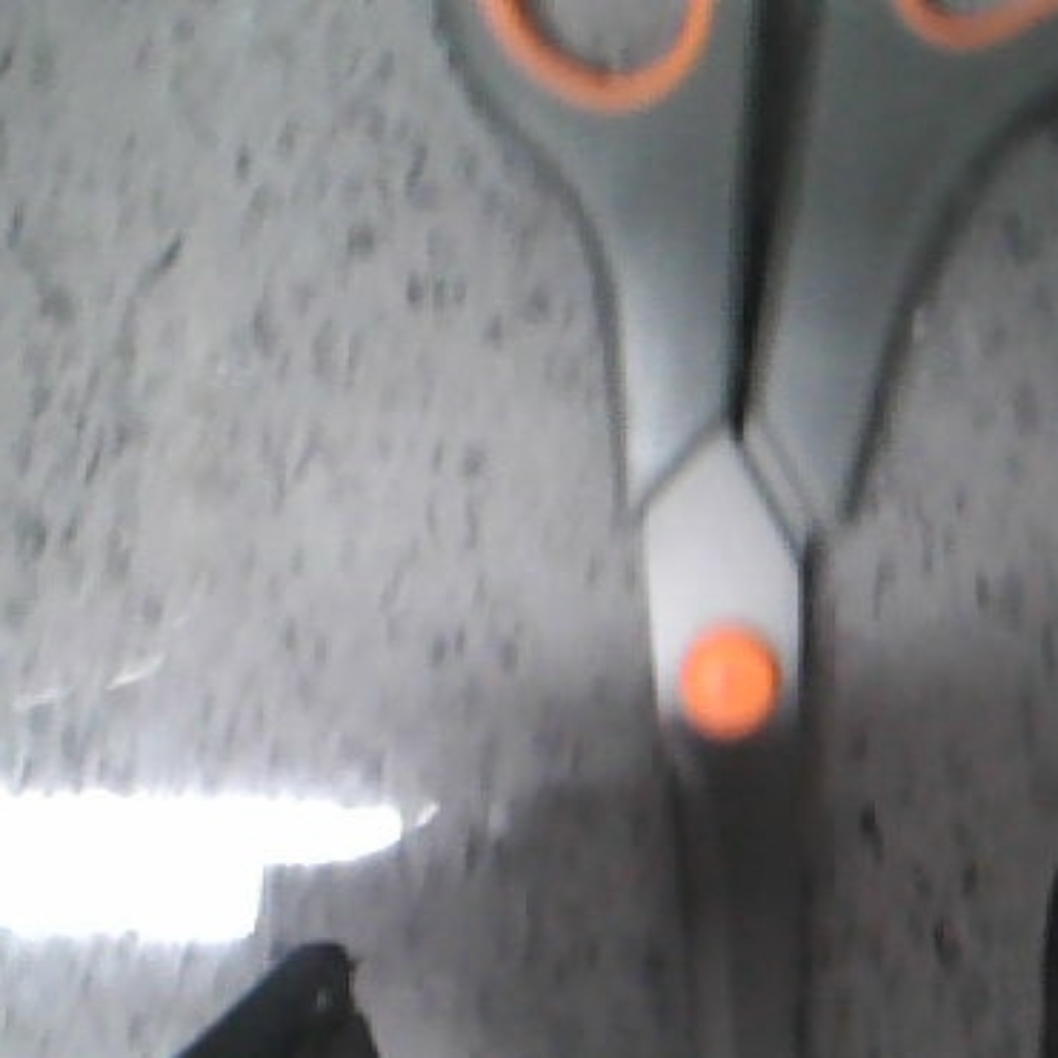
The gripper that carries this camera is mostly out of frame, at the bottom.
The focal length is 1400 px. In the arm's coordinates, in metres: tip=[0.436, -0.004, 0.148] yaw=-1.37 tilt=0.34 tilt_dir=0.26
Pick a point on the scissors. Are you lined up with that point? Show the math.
Scissors: at (750, 350)
Going straight down, the gripper lands at: (728, 955)
Error right in the picture ≈ 0.003 m
Error up in the picture ≈ 0.062 m
Picture right, in the arm's axes = (cos(yaw), sin(yaw)) = (cos(-1.37), sin(-1.37)) = (0.199, -0.980)
Picture up, in the arm's axes = (-sin(yaw), cos(yaw)) = (0.980, 0.199)
Move = error right × picture right + error up × picture up = 0.003 × (0.199, -0.980) + 0.062 × (0.980, 0.199) = (0.061, 0.009) m
Goal = tip + move = (0.436, -0.004) + (0.061, 0.009) = (0.497, 0.005) m
Length of the move = √(0.061² + 0.009²) = 0.062 m
Lined up (within 0.02 m)? 0.062 ≥ 0.02, so no
